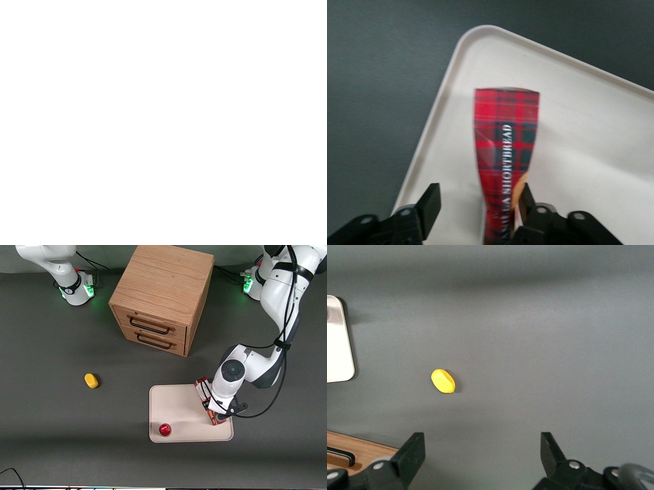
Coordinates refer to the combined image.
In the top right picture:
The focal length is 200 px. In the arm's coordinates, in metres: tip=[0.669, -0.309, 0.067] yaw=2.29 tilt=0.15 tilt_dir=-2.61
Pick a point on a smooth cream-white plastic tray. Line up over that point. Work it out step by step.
Smooth cream-white plastic tray: at (592, 132)
Going straight down, the gripper lands at: (479, 170)
Offset right in the image ≈ 0.130 m
Offset up in the image ≈ 0.040 m
Image right, in the arm's axes = (cos(yaw), sin(yaw)) = (cos(2.29), sin(2.29)) = (-0.659, 0.752)
Image up, in the arm's axes = (-sin(yaw), cos(yaw)) = (-0.752, -0.659)
Move = offset right × image right + offset up × image up = 0.130 × (-0.659, 0.752) + 0.040 × (-0.752, -0.659) = (-0.116, 0.071) m
New position = tip + move = (0.669, -0.309) + (-0.116, 0.071) = (0.553, -0.238) m
Length of the move = √((-0.116)² + 0.071²) = 0.136 m
Lined up already (within 0.02 m)? 0.136 ≥ 0.02, so no
